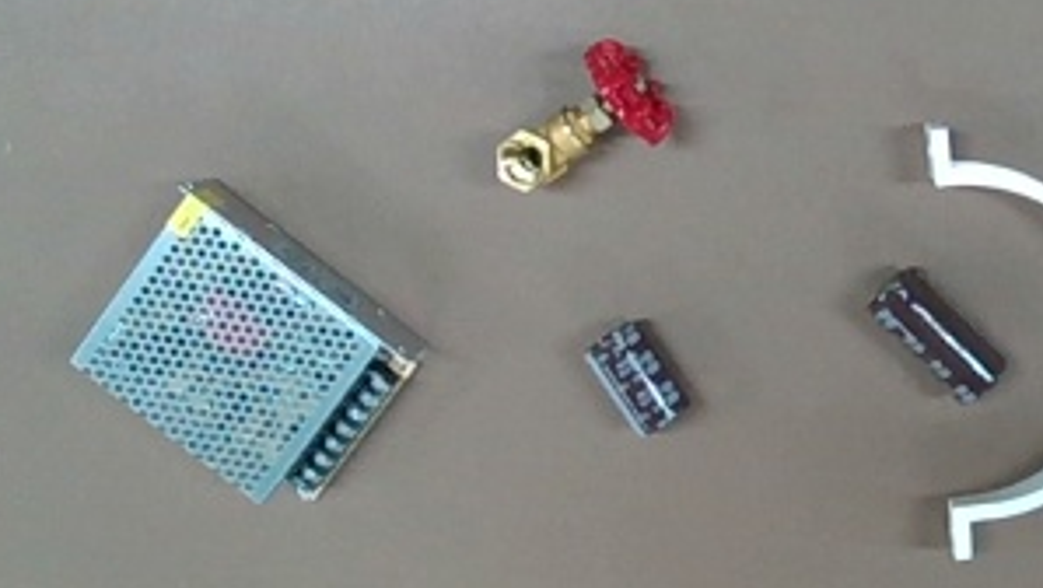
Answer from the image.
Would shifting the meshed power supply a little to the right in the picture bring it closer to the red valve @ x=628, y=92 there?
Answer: yes
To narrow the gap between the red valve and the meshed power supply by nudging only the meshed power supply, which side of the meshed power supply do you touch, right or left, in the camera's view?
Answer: left
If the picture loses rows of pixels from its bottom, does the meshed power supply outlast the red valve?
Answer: no
